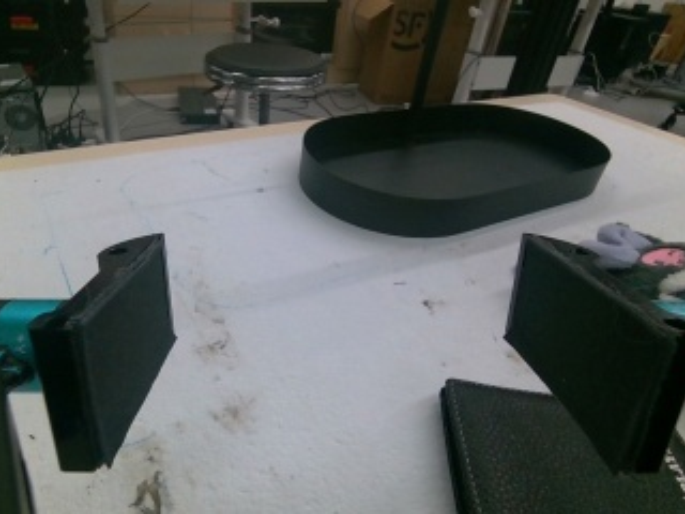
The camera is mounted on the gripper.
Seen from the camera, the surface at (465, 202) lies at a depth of 319 millimetres.
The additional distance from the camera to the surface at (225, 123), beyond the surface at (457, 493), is 1940 millimetres.
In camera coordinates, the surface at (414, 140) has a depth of 464 millimetres.
